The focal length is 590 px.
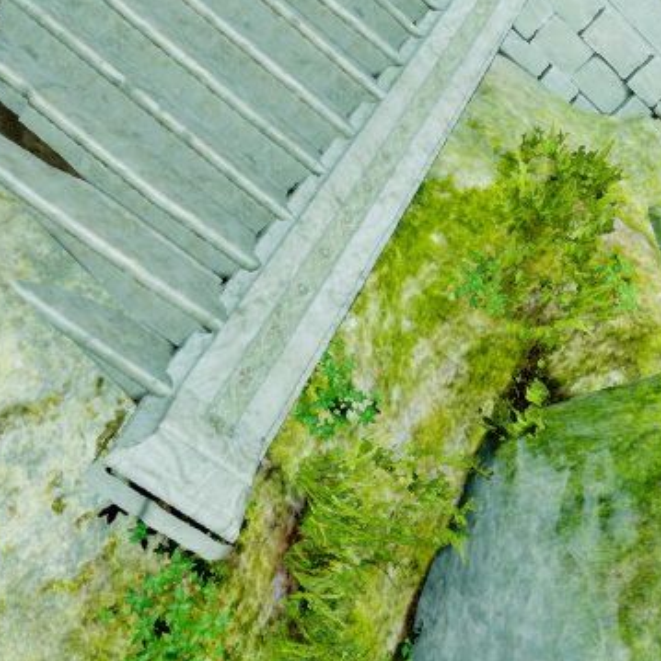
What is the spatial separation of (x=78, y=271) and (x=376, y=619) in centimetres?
302

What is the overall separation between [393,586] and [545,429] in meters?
1.57

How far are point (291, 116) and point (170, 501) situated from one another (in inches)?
94.9

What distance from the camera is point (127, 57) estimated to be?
339 centimetres

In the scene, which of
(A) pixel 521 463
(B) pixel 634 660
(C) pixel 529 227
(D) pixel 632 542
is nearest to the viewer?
(B) pixel 634 660

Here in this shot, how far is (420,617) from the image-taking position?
4485 millimetres

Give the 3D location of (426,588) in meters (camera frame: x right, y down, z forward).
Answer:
(0.71, 1.82, 4.54)

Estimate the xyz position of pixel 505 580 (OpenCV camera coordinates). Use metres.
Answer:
(1.16, 1.61, 4.08)

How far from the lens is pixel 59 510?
2.76 m

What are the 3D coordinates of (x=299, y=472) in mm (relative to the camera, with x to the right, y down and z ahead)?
(-178, 825, 3721)

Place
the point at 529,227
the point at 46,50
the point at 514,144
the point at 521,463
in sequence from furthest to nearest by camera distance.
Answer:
the point at 514,144
the point at 529,227
the point at 521,463
the point at 46,50

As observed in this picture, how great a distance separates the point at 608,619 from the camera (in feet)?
11.9

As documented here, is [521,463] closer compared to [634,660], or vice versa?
[634,660]

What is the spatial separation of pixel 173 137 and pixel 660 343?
4.18 m

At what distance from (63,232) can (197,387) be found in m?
1.02

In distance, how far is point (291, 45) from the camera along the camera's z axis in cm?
380

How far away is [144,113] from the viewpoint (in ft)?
10.7

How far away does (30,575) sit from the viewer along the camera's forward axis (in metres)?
2.66

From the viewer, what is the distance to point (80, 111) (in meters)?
3.11

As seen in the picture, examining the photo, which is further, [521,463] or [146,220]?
[521,463]

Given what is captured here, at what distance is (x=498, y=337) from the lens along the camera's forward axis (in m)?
4.65

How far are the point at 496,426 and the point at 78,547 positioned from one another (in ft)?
9.64

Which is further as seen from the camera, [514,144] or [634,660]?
[514,144]
